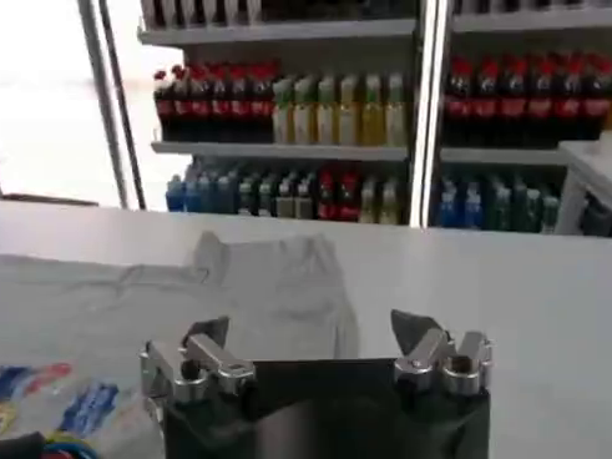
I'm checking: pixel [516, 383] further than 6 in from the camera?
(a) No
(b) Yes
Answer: b
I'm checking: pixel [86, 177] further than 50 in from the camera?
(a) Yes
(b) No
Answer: a
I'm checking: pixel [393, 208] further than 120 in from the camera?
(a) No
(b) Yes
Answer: a
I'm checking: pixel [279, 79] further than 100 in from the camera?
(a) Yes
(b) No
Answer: b
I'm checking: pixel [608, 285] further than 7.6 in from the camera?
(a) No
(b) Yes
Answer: b
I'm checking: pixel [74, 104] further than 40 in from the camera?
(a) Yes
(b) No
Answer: a
